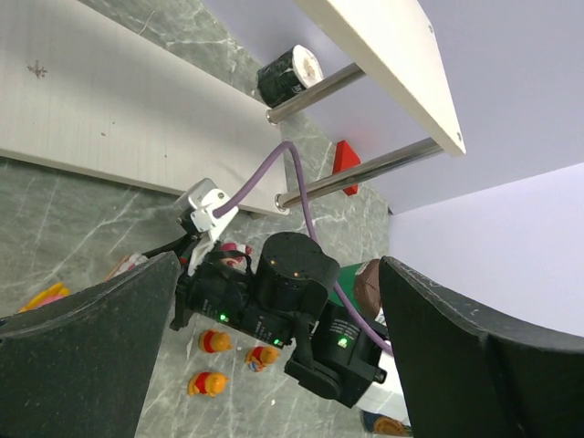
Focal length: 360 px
**Question:** Please tell me the depth of the point at [376, 249] as seen from the camera.
**Answer:** 0.984 m.

**Question:** What's the camera depth reading for the point at [245, 370]?
**Answer:** 0.527 m.

**Question:** What's the camera's distance to the point at [268, 63]?
**Answer:** 0.770 m.

**Question:** Find the distance between the point at [292, 314] and the camera.
**Answer:** 0.322 m.

**Question:** What is the distance between the camera and the point at [203, 116]?
**Answer:** 0.501 m.

